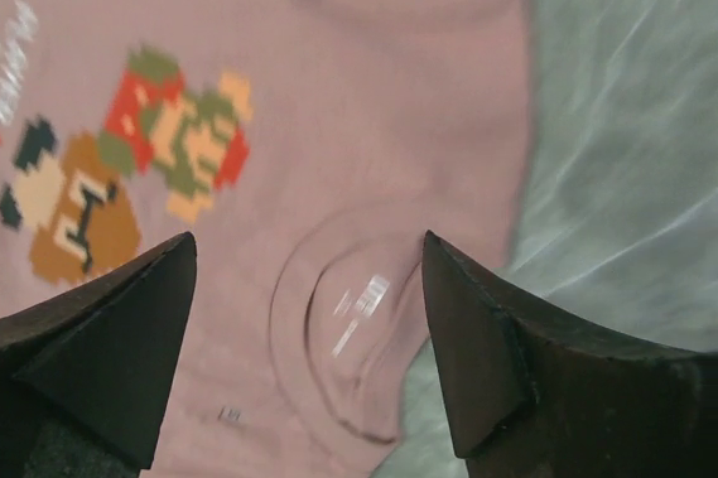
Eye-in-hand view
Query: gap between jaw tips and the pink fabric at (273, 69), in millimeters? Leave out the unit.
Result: 176
